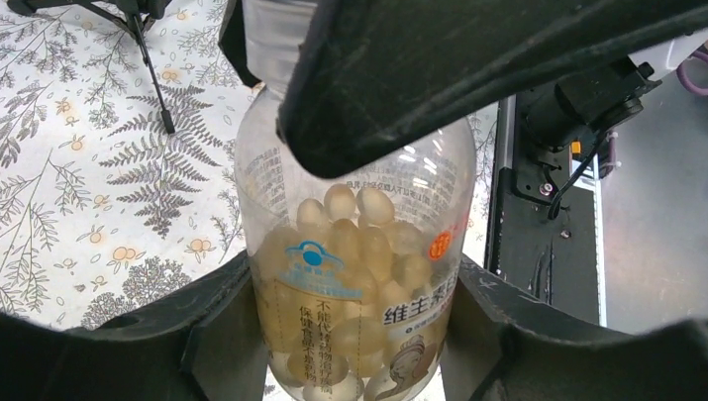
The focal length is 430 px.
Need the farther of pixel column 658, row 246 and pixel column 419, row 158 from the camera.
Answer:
pixel column 658, row 246
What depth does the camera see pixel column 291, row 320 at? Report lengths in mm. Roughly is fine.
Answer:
86 mm
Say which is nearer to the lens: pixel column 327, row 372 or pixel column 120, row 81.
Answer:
pixel column 327, row 372
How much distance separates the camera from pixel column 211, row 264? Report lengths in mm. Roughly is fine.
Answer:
367 mm
